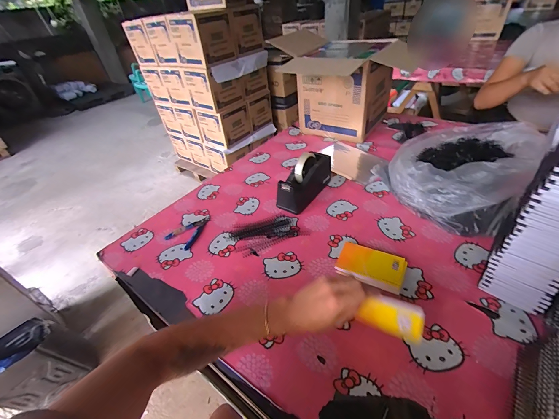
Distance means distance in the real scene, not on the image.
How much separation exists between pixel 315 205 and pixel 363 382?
0.452 meters

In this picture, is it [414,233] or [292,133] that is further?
[292,133]

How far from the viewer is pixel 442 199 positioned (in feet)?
2.035

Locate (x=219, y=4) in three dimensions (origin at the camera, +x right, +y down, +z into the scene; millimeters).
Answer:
(-449, -1536, 1966)

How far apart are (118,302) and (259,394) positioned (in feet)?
5.302

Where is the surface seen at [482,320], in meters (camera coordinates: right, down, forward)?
(0.365, 0.201, 0.473)

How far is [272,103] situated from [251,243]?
221.5cm

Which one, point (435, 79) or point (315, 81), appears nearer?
point (315, 81)

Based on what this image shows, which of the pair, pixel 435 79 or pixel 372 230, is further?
pixel 435 79

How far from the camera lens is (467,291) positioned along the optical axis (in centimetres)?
51.6

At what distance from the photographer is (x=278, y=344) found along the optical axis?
475 millimetres

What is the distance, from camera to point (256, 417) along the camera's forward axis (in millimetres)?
403

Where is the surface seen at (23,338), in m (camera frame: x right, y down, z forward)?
(-1.191, 0.600, 1.225)

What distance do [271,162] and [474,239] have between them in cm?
66.7

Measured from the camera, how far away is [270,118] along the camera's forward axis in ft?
8.573

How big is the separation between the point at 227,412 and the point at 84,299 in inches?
62.84

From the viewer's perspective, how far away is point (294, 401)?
1.340 feet

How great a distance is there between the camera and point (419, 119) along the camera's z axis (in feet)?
3.737

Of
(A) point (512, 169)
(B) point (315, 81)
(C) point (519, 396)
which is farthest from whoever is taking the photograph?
(B) point (315, 81)

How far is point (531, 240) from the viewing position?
1.342 feet

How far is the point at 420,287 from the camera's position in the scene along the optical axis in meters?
0.534

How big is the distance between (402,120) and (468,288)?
85.9cm

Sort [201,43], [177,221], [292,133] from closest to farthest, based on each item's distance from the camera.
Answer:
[177,221], [292,133], [201,43]
